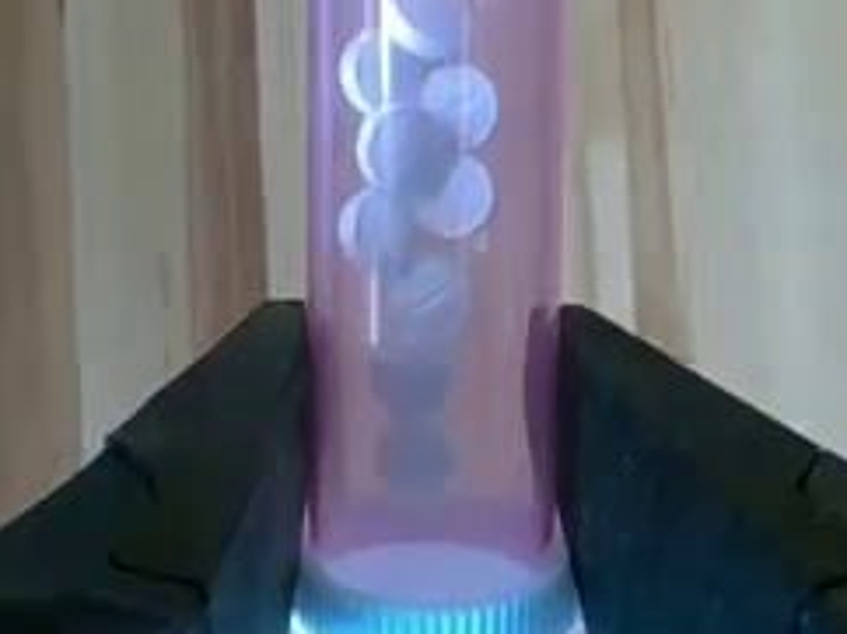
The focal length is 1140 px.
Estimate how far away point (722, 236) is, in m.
0.28
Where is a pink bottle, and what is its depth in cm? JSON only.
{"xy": [439, 590], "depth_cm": 9.4}
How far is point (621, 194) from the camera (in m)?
0.28
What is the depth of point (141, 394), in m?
0.26
